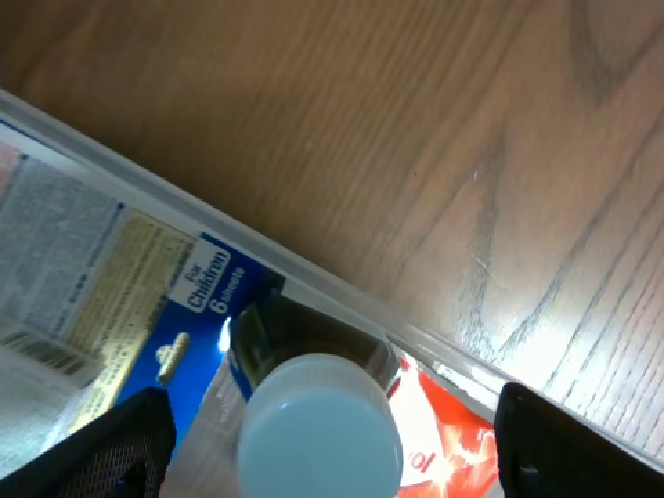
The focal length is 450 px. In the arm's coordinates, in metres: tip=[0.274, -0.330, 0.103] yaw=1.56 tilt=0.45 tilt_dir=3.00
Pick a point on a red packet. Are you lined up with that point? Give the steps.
Red packet: at (450, 454)
Where the gripper would land: (317, 409)
Offset right in the picture ~ 0.057 m
Offset up in the picture ~ -0.046 m
Picture right, in the arm's axes = (cos(yaw), sin(yaw)) = (cos(1.56), sin(1.56)) = (0.011, 1.000)
Picture up, in the arm's axes = (-sin(yaw), cos(yaw)) = (-1.000, 0.011)
Move = offset right * picture right + offset up * picture up = 0.057 * (0.011, 1.000) + (-0.046) * (-1.000, 0.011) = (0.047, 0.056) m
Goal = tip + move = (0.274, -0.330) + (0.047, 0.056) = (0.321, -0.274) m
Distance to move = sqrt(0.047**2 + 0.056**2) = 0.073 m
Lined up (within 0.02 m)? 0.073 >= 0.02, so no
